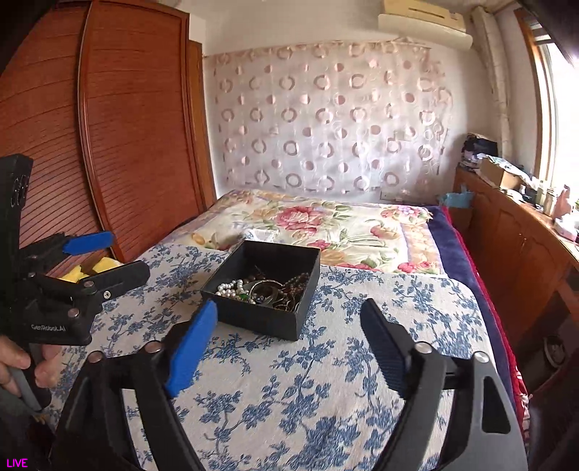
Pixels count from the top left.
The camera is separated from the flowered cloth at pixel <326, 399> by 0.188 m.
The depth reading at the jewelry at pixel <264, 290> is 0.325 m.
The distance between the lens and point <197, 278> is 0.370 m.
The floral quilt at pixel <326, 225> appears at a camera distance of 1.141 m.
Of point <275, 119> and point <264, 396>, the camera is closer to point <264, 396>.
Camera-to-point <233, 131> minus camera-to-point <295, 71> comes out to 0.449 m.
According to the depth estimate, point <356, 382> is 0.200 m from the camera.
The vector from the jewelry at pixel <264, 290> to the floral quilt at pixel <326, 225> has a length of 0.864 m.
